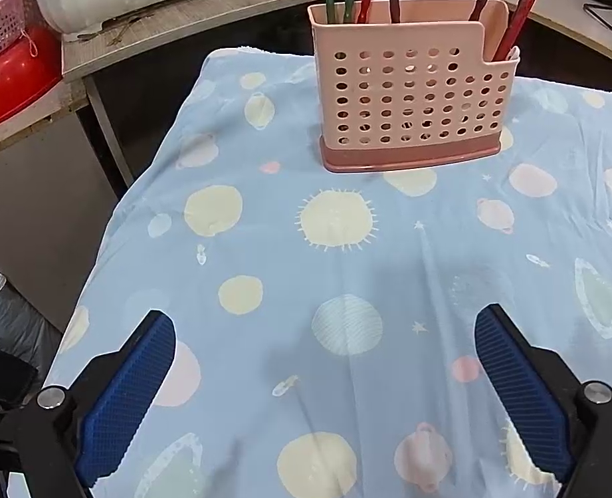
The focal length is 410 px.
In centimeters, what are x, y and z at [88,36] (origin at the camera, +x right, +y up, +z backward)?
(-37.6, 34.5, -55.3)

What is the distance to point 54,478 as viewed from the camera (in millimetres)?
52

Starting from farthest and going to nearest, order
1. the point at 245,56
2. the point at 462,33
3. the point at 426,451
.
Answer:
the point at 245,56
the point at 462,33
the point at 426,451

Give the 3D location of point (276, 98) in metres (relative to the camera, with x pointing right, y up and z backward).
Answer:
(-0.034, 0.167, -0.433)

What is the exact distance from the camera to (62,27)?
52.3 centimetres

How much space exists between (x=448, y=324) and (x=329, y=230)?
4.83 inches

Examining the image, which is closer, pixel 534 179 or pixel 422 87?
pixel 422 87

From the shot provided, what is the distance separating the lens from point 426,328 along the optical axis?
272 mm

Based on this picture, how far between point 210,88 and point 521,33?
0.712 meters

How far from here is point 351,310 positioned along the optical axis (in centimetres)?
28.7

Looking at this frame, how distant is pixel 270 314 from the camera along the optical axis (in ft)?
0.945

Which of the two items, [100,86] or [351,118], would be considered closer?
[351,118]

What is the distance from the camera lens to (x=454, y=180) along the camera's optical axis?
35.5 cm

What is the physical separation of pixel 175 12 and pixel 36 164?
0.354m

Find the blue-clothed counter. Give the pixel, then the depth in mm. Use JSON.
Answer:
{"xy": [388, 269], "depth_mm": 306}

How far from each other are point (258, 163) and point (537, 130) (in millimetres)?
305

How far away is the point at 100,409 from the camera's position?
7.1 cm

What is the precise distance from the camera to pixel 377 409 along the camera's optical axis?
0.787 feet
